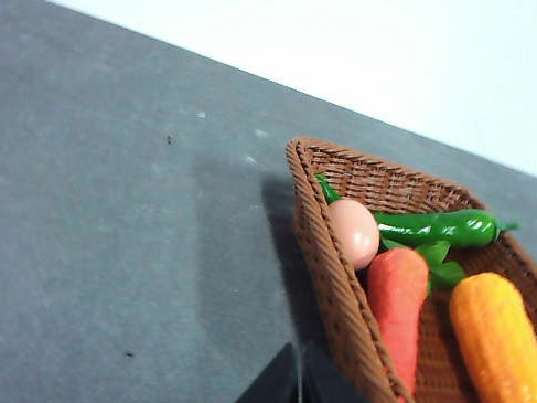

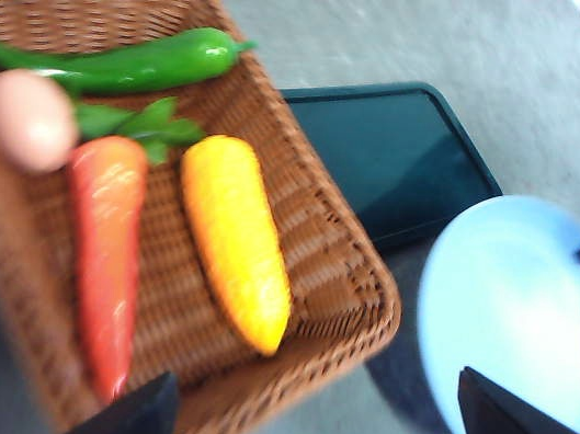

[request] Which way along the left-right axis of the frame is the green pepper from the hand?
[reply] left
